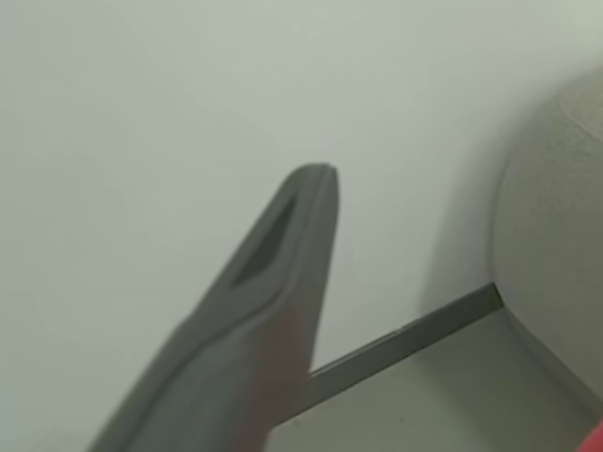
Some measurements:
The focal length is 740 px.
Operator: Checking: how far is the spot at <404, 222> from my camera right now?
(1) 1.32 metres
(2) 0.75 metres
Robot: (2) 0.75 metres
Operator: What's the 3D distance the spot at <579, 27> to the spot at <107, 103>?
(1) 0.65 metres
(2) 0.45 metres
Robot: (2) 0.45 metres
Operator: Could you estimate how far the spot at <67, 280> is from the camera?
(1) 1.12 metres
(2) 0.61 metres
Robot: (2) 0.61 metres
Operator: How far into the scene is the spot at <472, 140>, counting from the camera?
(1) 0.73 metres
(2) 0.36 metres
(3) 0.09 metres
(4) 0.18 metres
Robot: (1) 0.73 metres
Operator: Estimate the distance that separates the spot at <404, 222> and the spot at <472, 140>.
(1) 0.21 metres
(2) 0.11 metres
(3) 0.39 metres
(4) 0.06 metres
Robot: (2) 0.11 metres
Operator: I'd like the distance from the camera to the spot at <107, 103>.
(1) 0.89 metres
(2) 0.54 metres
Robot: (2) 0.54 metres
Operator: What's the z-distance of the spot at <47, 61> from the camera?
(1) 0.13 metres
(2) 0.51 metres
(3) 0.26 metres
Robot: (2) 0.51 metres
